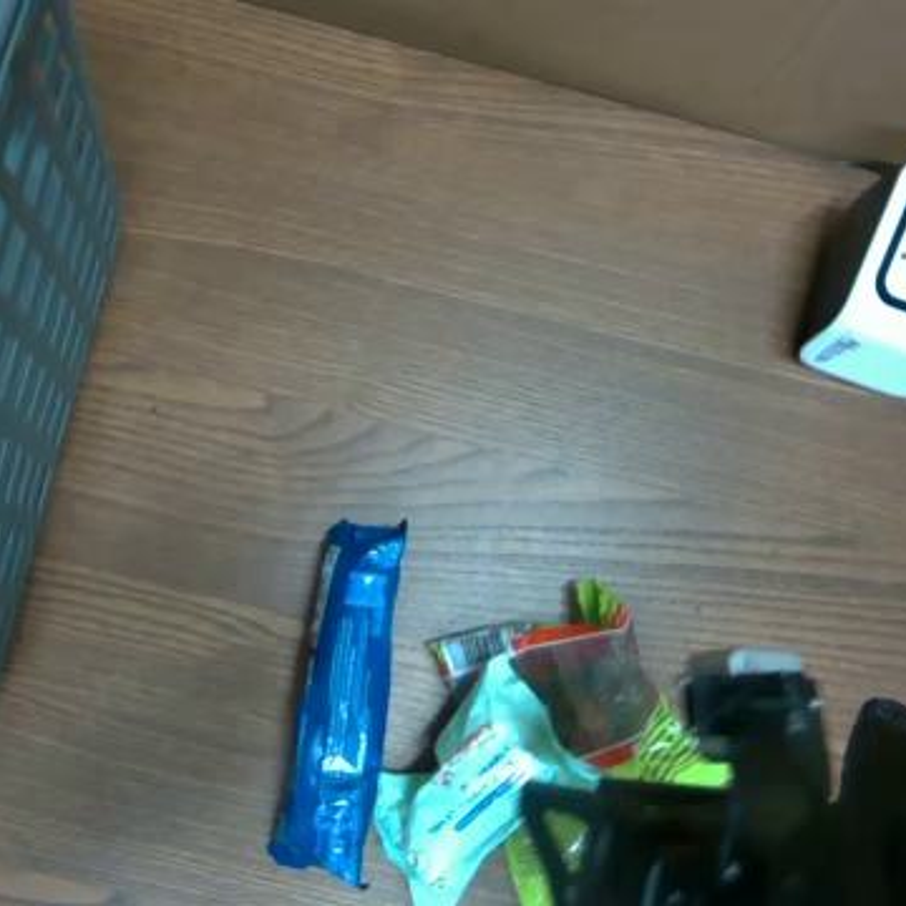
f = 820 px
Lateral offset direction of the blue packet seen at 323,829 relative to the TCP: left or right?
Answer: left
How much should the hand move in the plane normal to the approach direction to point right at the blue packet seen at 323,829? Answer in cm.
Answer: 4.0 to the left, 28.6 down
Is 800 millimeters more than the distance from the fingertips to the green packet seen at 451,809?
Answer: Yes
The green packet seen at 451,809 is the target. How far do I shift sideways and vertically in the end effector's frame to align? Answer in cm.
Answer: 2.6 to the right, 26.2 down
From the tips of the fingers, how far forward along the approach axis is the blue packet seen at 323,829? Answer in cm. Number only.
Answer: 22.1
